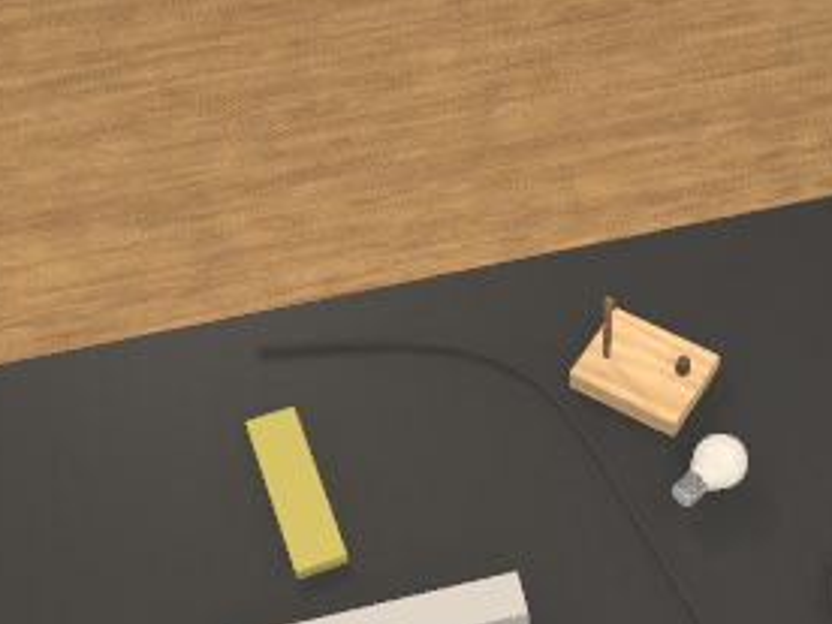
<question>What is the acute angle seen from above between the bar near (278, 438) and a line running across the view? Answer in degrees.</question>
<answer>71</answer>
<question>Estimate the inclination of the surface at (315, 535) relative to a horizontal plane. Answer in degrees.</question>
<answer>0</answer>
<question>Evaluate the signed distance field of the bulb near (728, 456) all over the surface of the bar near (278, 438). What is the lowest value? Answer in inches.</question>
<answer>7</answer>
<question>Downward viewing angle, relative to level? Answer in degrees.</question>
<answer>53</answer>
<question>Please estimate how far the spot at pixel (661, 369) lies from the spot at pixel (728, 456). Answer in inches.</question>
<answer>3</answer>
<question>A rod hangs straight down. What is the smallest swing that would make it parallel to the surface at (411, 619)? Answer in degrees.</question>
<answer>90</answer>
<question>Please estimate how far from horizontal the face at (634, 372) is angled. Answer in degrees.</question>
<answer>0</answer>
